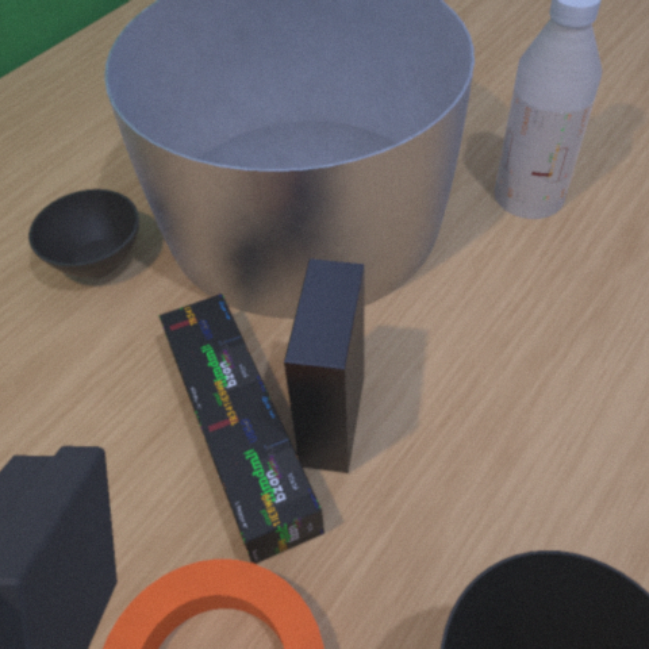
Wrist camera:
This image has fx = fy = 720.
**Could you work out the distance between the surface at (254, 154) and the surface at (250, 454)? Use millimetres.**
304 mm

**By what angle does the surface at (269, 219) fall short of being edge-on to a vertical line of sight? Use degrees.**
2 deg

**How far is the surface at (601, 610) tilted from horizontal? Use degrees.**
85 deg

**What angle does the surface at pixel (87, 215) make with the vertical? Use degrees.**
31 deg

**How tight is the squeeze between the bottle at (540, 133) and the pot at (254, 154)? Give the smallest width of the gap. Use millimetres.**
38 mm

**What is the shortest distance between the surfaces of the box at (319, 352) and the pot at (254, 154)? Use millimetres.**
39 mm

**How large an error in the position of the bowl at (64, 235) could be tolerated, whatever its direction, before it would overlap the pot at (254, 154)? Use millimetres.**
11 mm

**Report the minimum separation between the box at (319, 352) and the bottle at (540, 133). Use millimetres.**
198 mm

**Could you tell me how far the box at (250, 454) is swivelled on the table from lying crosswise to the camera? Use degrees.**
67 deg

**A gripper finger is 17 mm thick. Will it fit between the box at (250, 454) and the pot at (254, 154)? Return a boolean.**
false

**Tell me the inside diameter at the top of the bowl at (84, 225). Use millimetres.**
76 mm

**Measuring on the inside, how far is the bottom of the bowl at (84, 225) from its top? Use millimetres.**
34 mm

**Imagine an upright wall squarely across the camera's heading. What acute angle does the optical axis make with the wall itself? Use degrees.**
38 deg

